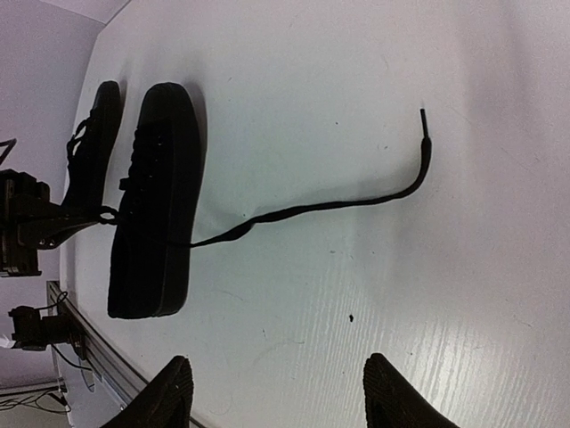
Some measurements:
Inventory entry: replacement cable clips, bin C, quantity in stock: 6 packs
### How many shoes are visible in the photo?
Two

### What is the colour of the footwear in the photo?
Black

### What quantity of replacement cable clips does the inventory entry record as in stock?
6 packs

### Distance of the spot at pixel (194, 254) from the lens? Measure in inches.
11.7 inches

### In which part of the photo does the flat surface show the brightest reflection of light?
The lower right

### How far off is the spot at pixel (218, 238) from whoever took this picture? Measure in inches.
10.8 inches

